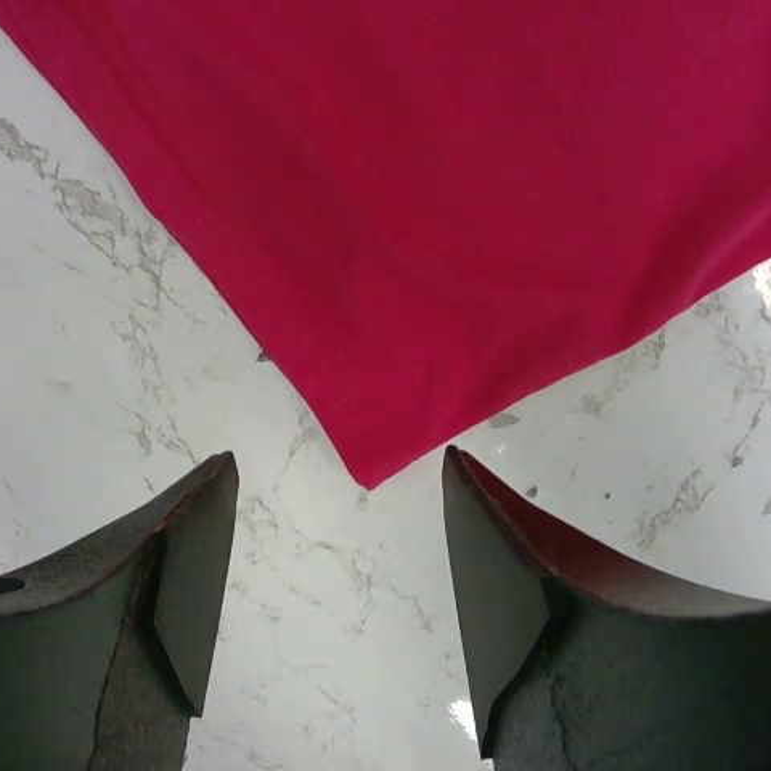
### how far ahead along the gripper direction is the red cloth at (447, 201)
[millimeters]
The fingertips would draw even with the red cloth at (447, 201) after a forward move of 92 mm.

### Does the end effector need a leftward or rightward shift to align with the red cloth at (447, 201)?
The side of the gripper that the red cloth at (447, 201) is on is the right.

